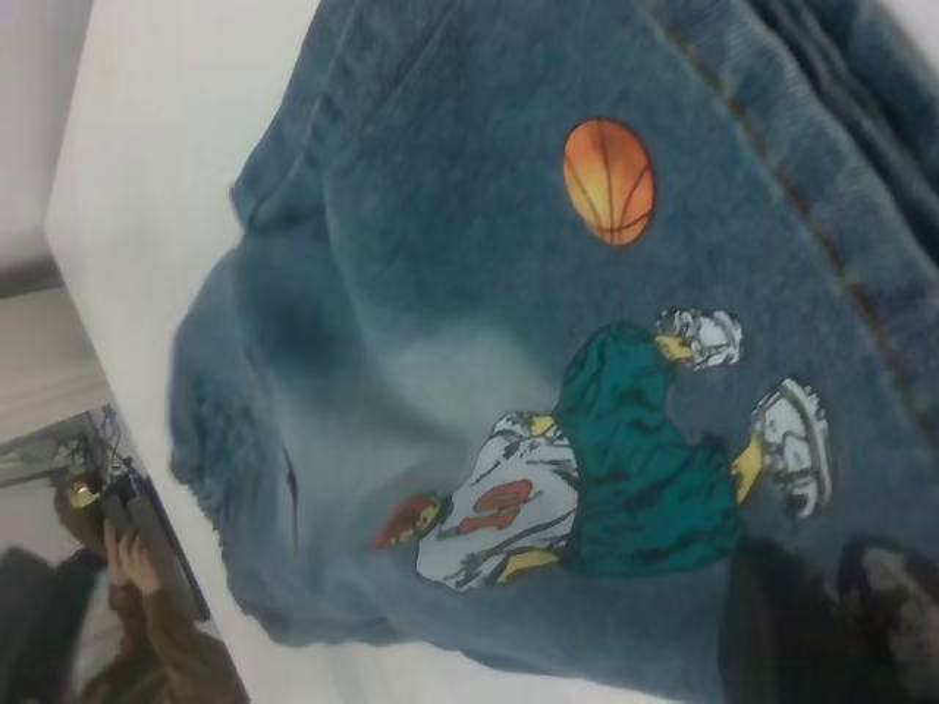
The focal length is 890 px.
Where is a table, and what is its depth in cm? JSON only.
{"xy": [140, 176], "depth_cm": 48.6}
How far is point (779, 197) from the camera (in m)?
0.15
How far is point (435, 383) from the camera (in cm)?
26.5
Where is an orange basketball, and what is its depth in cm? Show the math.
Location: (609, 179)
Opposite edges: (598, 119), (619, 245)
Apparent span = sqrt((619 - 598)**2 + (245 - 119)**2) = 128 px
Physical span ~ 2.6 cm
Depth = focal length * physical span / apparent span = 890 * 2.6 / 128 = 18.1 cm
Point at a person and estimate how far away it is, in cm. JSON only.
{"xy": [140, 631], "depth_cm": 170.4}
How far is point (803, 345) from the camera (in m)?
0.16
